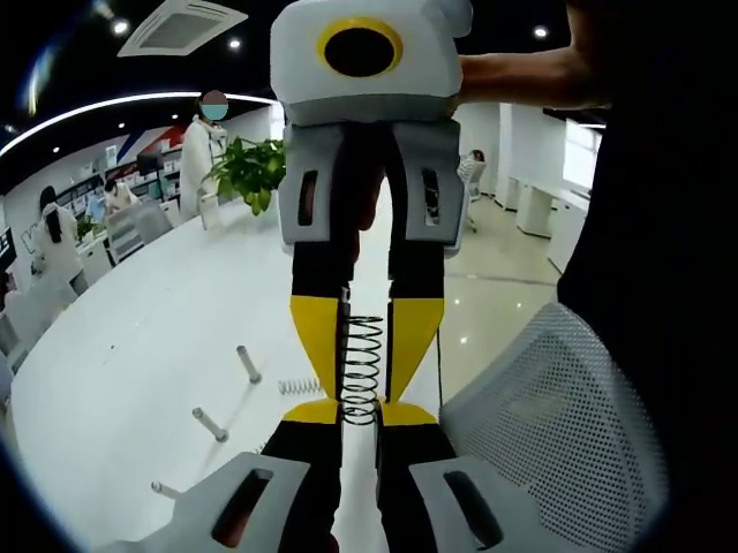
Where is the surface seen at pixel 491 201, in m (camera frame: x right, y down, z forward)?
(2.875, -1.921, 4.648)

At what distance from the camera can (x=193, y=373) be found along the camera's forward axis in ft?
0.89

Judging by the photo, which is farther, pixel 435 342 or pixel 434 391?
pixel 435 342

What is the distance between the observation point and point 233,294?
0.44m

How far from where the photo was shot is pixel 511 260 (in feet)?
7.45

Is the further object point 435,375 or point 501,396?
point 435,375

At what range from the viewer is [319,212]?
0.10 meters

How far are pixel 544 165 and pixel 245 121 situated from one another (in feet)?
22.10

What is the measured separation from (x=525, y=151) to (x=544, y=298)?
3.09 metres

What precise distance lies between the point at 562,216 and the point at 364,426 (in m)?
2.82

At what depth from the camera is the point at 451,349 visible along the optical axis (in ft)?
4.45

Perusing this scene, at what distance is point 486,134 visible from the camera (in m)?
3.88

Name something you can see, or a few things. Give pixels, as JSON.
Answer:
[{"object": "spring", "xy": [361, 369]}, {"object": "mesh chair", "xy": [554, 426]}]

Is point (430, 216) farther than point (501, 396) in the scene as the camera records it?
No

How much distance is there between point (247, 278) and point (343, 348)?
1.527 feet

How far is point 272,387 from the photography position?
10.49 inches

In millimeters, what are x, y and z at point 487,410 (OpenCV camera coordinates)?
(115, 114, 184)

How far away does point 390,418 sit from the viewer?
0.08 meters
